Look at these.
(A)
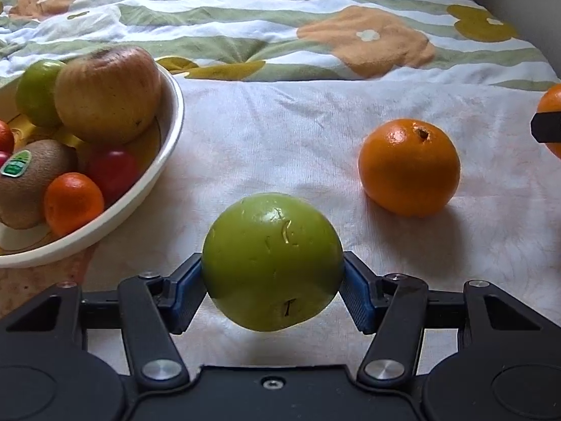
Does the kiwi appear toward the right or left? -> Left.
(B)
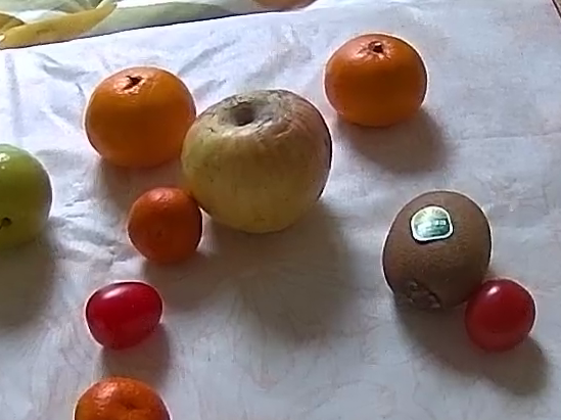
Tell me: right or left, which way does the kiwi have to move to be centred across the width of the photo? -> Left.
